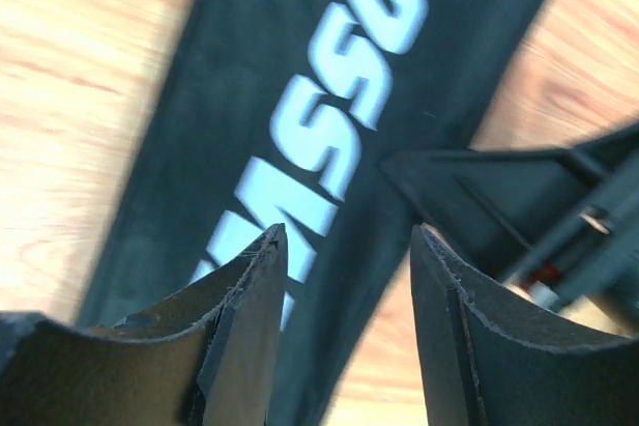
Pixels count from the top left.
**Question:** how far till the fingertips are even with the bag near 355,27
**Answer:** 0.139 m.

**Question:** Which way is the bag near 355,27 from the fingertips, left or right, and how far?
**Answer:** 0.002 m right.

